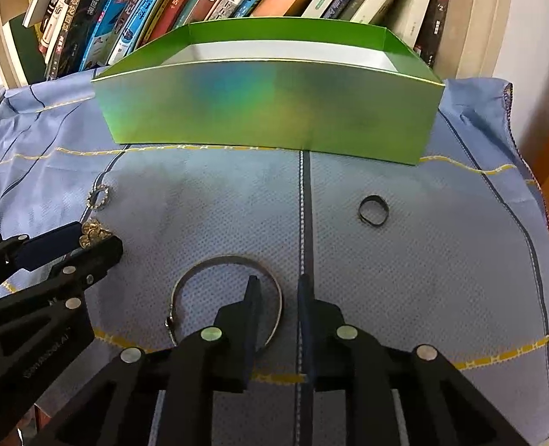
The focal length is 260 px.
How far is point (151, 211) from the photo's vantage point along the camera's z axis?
0.17 m

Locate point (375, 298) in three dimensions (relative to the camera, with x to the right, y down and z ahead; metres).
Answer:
(0.052, 0.039, 0.125)

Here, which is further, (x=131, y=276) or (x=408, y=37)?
(x=408, y=37)

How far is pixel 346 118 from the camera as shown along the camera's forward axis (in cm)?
16.5

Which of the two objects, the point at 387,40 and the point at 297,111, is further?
the point at 387,40

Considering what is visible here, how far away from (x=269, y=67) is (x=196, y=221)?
0.353ft

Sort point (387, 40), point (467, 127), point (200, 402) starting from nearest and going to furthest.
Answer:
point (200, 402)
point (467, 127)
point (387, 40)

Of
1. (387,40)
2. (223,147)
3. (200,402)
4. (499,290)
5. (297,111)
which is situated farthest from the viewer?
(387,40)

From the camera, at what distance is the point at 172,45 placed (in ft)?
0.86

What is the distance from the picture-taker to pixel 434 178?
0.18 metres

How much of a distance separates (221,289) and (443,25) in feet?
1.35

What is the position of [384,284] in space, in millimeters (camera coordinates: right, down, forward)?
(58, 33, 129)

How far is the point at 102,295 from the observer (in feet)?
0.42

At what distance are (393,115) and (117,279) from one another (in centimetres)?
20.5

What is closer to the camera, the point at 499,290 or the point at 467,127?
the point at 499,290

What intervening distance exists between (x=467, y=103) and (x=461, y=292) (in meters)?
0.23

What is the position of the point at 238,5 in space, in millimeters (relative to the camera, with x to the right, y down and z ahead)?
(-49, -287, 258)

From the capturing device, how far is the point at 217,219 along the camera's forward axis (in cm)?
16.0

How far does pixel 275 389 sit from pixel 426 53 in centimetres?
41.9

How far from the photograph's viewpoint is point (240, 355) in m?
0.07

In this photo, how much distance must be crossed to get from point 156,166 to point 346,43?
0.28 metres

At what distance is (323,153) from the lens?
0.19 metres

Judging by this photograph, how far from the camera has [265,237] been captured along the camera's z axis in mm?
152
